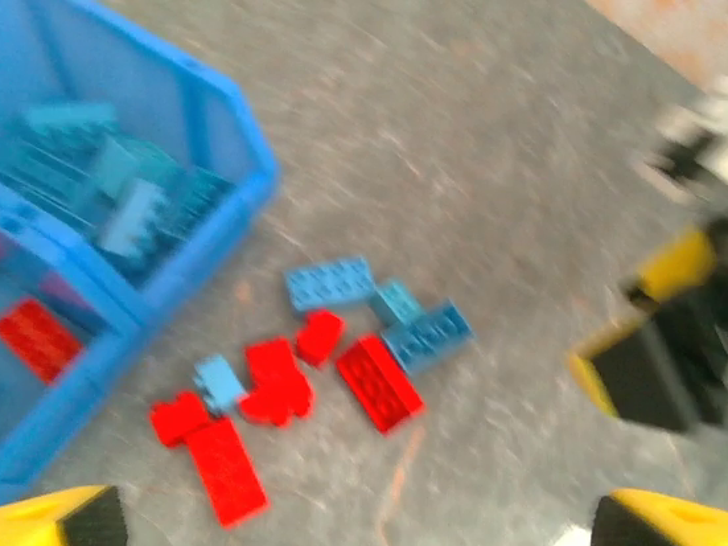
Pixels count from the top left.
[request] Is the light blue brick @ x=420, y=343 found on the right side of the jaws from the camera's view?
[reply] yes
[request] What's the distance to the light blue brick @ x=420, y=343 from the camera position?
[reply] 15.1 inches
